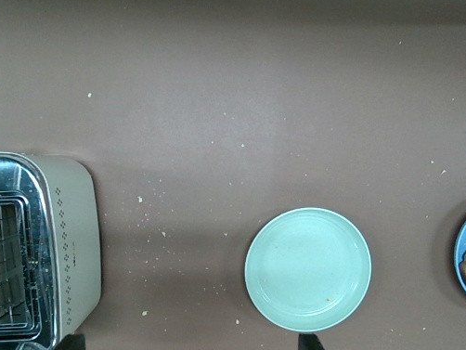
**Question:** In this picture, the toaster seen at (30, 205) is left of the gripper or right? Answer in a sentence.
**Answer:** The lateral correction needed for the toaster is to the left.

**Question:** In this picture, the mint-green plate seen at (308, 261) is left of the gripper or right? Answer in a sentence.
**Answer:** The lateral correction needed for the mint-green plate is to the right.

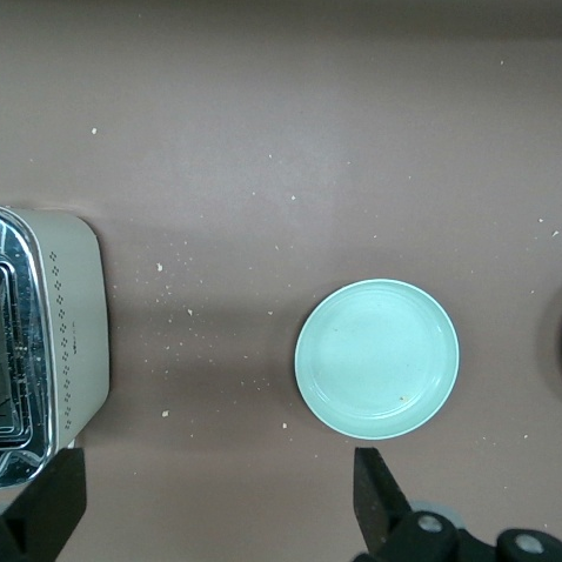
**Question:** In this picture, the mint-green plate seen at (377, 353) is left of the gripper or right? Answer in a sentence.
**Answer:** The lateral correction needed for the mint-green plate is to the right.

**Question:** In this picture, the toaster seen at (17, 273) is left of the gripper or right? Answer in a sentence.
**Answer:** The lateral correction needed for the toaster is to the left.

